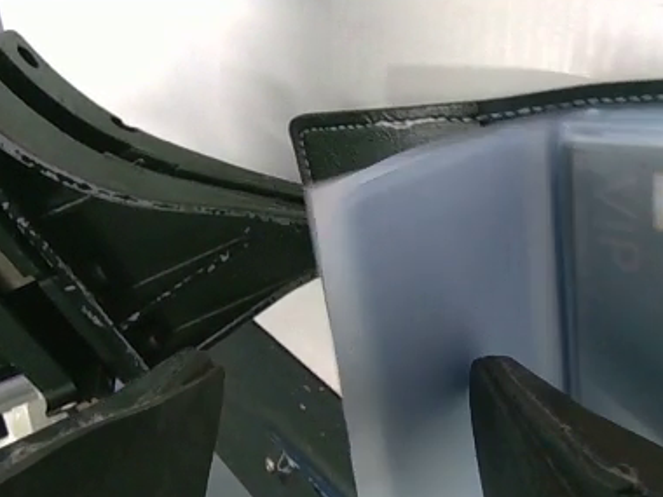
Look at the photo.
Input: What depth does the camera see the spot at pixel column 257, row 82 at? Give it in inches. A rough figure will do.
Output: 10in
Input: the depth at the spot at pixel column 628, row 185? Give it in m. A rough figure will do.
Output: 0.13m
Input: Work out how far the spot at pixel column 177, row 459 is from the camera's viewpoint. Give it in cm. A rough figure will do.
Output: 11cm
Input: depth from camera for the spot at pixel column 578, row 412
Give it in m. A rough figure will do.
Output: 0.10m
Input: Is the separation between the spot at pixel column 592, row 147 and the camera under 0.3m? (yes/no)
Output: yes
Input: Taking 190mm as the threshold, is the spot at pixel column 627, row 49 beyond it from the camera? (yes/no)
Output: no
